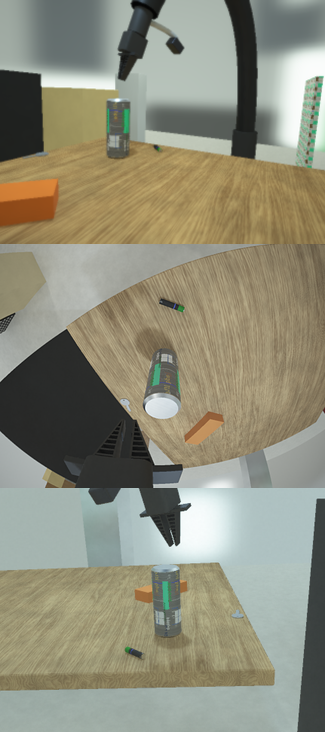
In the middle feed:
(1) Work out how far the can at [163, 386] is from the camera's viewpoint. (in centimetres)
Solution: 19.6
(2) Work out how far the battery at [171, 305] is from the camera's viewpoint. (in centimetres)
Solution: 23.7
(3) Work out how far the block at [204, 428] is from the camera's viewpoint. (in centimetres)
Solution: 39.6
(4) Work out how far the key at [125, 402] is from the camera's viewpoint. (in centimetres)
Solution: 38.5
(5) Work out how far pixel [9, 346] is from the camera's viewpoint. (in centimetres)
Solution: 122.8
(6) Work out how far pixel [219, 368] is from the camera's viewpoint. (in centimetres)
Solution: 31.6
